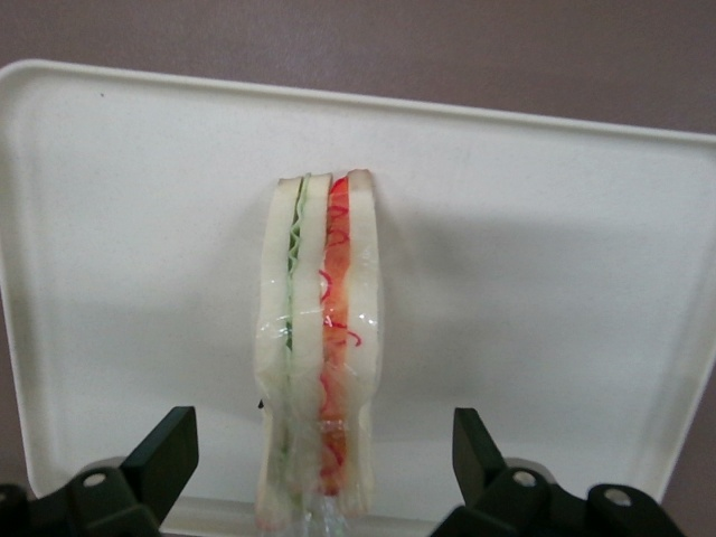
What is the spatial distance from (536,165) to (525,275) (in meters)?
0.057

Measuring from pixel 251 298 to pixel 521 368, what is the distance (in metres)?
0.156

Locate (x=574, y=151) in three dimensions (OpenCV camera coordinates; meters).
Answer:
(0.104, -0.060, 0.211)

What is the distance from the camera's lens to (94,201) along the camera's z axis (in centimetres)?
22.2

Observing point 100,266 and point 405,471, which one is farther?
point 405,471

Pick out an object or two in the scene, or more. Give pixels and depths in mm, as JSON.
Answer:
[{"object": "sandwich", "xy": [319, 347], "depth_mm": 165}]

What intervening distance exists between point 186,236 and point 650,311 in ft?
0.824

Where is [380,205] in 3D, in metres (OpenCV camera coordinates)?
(0.010, -0.035, 0.220)

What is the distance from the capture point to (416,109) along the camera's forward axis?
20.7 cm

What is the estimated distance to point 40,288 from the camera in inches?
9.27

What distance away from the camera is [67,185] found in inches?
8.66

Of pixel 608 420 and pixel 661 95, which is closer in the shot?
pixel 661 95

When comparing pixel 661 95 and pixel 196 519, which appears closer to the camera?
pixel 661 95

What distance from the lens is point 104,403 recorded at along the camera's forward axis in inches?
10.12

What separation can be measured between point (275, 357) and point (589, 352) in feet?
0.584

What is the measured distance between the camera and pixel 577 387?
0.248 metres

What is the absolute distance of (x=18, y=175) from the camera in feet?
0.712

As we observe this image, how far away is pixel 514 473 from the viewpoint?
0.106 meters
